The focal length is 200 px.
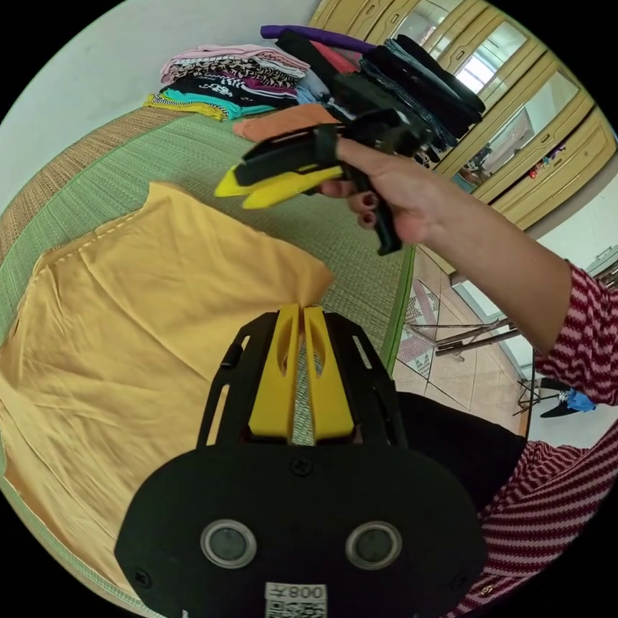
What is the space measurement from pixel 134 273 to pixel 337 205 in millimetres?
326

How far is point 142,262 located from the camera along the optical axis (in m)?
0.179

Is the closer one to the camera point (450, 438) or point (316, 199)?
point (450, 438)

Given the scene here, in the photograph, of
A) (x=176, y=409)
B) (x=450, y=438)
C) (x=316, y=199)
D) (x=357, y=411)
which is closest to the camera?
(x=357, y=411)

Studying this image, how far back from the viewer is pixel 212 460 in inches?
1.76

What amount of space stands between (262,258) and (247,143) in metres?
0.326

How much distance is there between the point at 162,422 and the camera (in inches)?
5.37

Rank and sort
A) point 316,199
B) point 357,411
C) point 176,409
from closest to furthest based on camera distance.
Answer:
point 357,411 → point 176,409 → point 316,199

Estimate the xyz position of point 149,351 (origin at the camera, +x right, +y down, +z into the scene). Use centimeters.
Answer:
(-15.2, 4.0, 15.5)

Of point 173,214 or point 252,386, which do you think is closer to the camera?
point 252,386

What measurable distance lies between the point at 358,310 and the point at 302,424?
5.84 inches

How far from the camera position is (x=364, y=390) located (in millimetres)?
74

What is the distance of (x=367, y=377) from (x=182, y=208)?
0.911ft

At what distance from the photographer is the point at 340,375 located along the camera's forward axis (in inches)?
3.17

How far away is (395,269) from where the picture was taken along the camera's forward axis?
1.011ft

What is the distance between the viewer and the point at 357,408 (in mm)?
67

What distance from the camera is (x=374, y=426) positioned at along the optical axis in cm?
6.1

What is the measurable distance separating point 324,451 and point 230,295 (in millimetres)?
182

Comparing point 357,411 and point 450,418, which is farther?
point 450,418

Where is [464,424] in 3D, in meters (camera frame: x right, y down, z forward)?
(0.206, 0.150, 0.195)

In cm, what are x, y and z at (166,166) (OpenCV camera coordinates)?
(-24.5, -25.3, 24.8)

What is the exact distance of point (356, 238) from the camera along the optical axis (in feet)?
1.021

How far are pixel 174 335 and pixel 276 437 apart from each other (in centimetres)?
16.2
